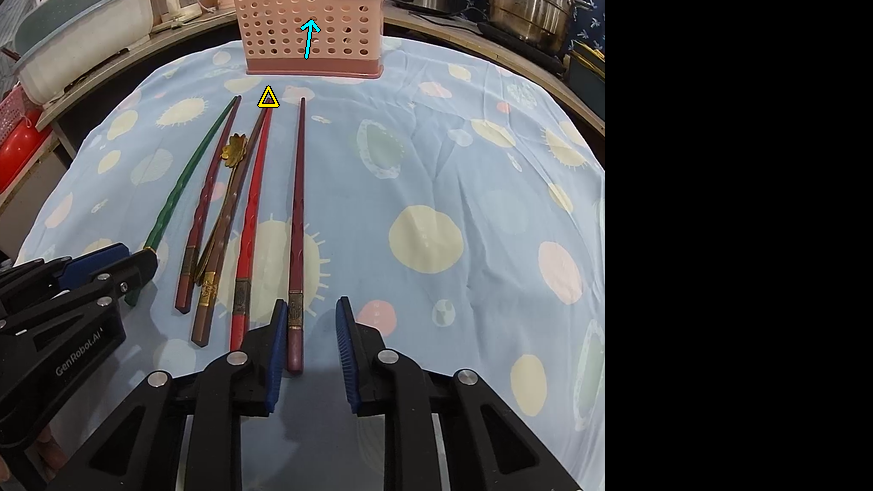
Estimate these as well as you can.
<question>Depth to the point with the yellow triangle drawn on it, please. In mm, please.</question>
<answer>251mm</answer>
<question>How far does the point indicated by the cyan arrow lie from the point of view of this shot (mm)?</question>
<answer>223mm</answer>
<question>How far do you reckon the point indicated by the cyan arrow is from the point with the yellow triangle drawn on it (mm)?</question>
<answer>111mm</answer>
